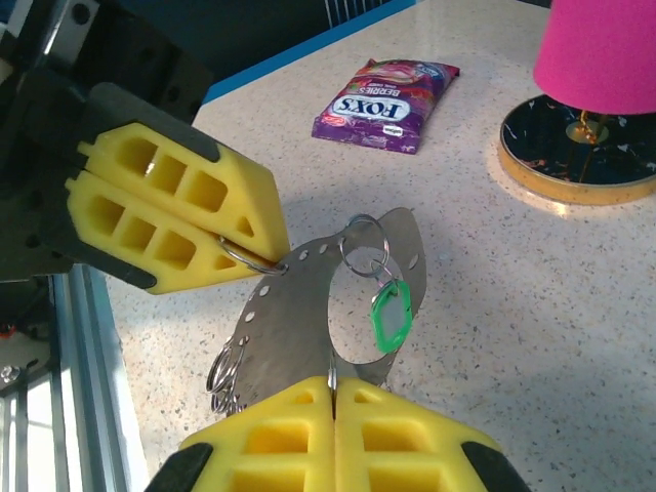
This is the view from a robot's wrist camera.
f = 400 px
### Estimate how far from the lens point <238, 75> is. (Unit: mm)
Point <238, 75> sits about 684 mm away.

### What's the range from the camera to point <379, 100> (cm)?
Depth: 47.0 cm.

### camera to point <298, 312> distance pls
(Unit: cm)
The camera is 14.1 cm from point <298, 312>.

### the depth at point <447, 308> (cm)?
About 31.6 cm from the camera.

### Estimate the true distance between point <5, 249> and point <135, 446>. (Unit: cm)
approx 23.2 cm

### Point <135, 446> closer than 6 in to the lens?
No

